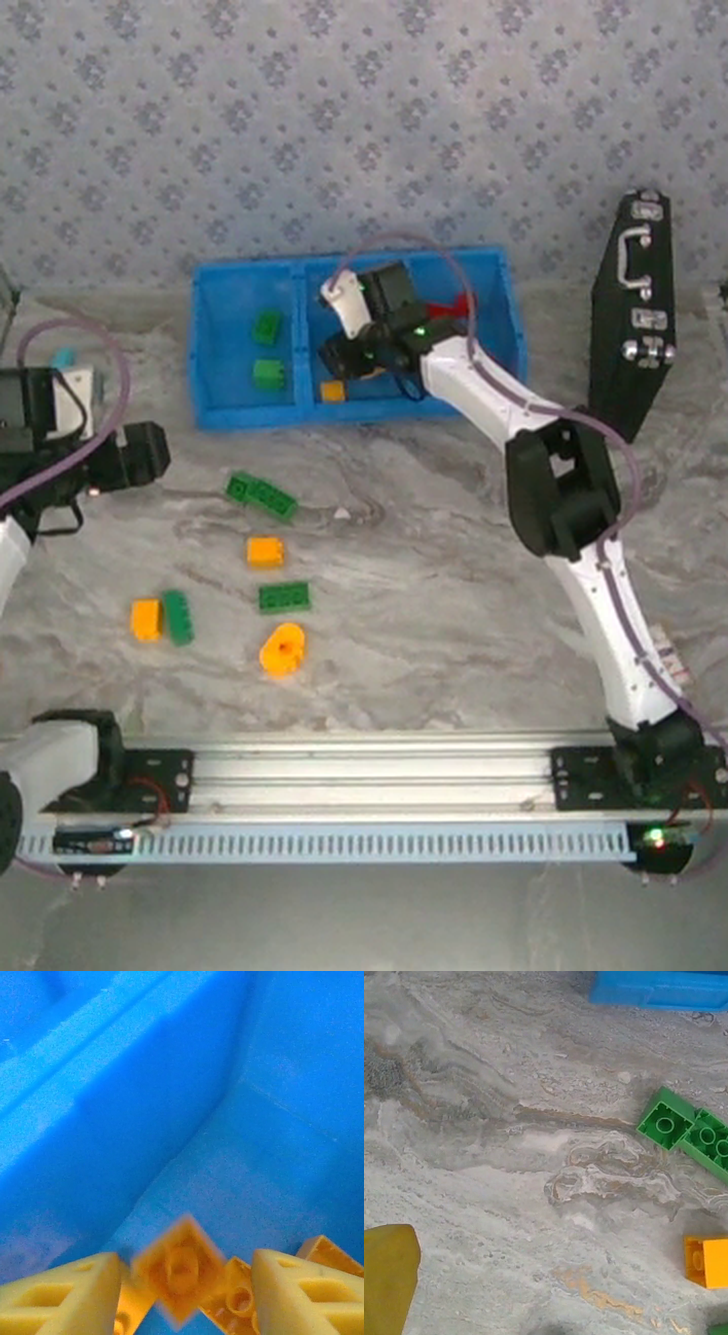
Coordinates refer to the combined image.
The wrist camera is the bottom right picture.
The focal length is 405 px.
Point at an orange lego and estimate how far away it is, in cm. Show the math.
Location: (721, 1261)
Endpoints: (719, 1238), (722, 1287)
Size in the image = √((722 − 719)² + (1287 − 1238)²) = 49 px
Real size ≈ 3.2 cm
Distance = focal length × real size / size in the image = 405 × 3.2 / 49 = 26.4 cm
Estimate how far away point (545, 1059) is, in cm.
31.4
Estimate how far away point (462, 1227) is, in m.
0.273
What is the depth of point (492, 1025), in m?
0.310
